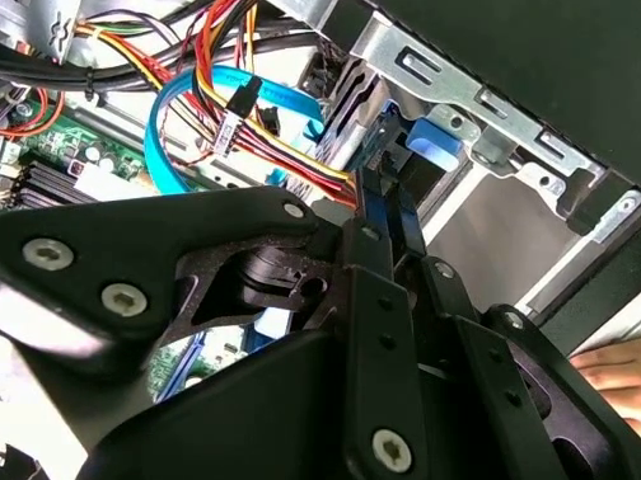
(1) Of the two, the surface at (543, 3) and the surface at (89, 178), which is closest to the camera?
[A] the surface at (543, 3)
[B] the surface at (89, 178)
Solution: [A] the surface at (543, 3)
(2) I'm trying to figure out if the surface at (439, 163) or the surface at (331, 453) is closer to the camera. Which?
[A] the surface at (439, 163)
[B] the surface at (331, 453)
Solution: [B] the surface at (331, 453)
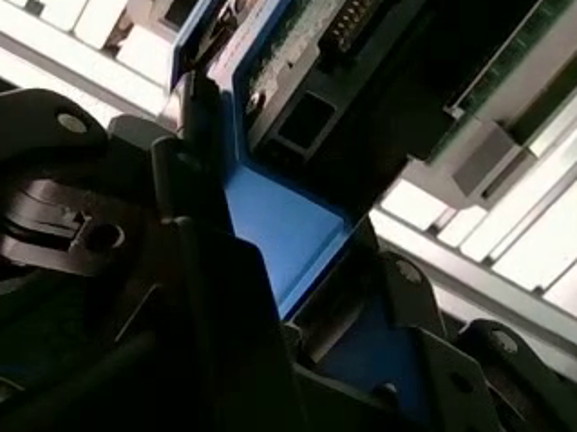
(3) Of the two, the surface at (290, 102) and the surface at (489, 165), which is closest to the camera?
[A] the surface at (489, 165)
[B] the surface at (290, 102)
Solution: [B] the surface at (290, 102)
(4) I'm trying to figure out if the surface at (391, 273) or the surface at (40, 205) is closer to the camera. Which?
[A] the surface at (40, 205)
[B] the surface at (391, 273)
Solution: [A] the surface at (40, 205)
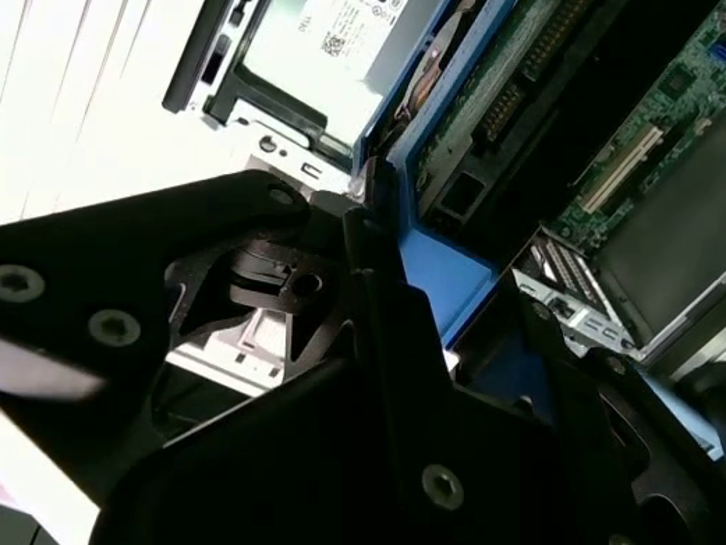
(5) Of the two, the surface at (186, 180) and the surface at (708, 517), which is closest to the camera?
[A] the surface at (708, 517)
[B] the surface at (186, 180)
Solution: [A] the surface at (708, 517)
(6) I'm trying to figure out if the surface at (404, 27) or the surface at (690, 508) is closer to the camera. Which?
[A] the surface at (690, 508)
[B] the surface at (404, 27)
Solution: [A] the surface at (690, 508)
